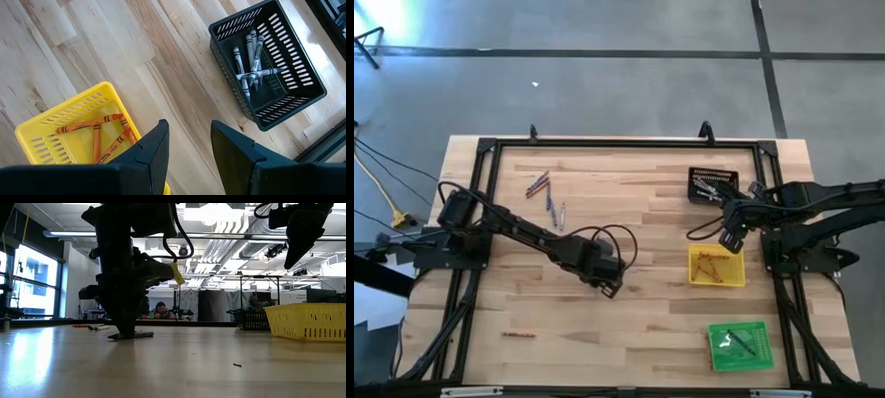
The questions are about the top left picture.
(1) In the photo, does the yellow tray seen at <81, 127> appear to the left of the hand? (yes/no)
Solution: yes
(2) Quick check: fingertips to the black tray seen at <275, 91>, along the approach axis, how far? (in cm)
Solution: 17.3 centimeters
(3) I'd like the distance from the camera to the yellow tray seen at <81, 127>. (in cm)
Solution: 24.2 centimeters
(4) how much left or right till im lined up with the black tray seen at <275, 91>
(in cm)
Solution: right: 14.9 centimeters
